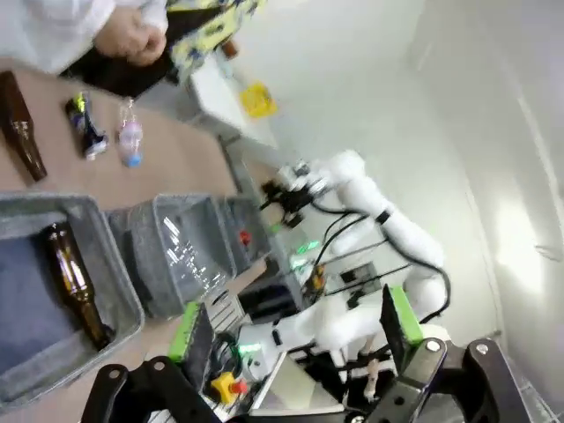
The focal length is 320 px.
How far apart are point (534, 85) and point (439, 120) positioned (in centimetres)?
159.7

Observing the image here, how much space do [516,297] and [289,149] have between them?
2.950 meters

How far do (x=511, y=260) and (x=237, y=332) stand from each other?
2.858m

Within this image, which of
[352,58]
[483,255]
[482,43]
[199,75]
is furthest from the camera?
[483,255]

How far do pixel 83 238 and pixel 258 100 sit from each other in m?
2.005

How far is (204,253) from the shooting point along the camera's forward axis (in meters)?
0.779

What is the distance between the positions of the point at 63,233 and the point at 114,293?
12.6 centimetres

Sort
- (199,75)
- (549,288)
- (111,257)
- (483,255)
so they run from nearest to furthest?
(111,257) → (199,75) → (549,288) → (483,255)

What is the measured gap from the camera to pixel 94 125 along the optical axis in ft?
1.682

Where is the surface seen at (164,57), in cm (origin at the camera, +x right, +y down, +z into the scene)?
(-43.5, -58.6, 102.8)

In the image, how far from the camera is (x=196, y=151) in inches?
41.38

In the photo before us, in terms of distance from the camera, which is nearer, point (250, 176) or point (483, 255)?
point (250, 176)

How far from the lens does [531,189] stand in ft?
6.243

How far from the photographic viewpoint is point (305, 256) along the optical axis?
2258 millimetres

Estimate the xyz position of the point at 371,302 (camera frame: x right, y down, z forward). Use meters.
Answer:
(0.291, 0.281, 0.989)

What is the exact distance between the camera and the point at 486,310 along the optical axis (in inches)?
124.46

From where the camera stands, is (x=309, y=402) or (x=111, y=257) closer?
(x=111, y=257)

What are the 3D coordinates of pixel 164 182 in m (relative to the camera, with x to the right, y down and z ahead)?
(-0.302, -0.086, 0.782)

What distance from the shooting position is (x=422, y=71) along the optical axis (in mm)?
2806

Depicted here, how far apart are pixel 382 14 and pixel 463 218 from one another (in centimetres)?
222.4

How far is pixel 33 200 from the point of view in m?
0.322

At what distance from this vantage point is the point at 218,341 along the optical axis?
93.1 centimetres

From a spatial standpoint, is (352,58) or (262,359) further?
(352,58)
